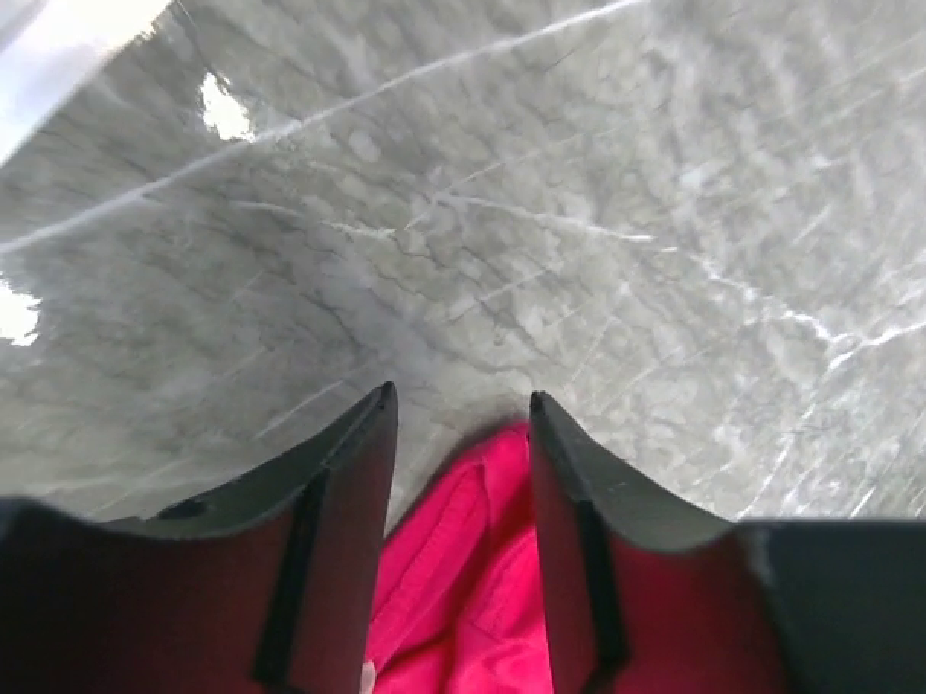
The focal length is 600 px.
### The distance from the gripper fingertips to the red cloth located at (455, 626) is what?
The red cloth located at (455, 626) is 5.1 in away.

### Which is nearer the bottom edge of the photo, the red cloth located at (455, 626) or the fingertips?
The red cloth located at (455, 626) is nearer the bottom of the photo than the fingertips.

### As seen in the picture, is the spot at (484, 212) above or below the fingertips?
In the picture, the spot at (484, 212) is above the fingertips.

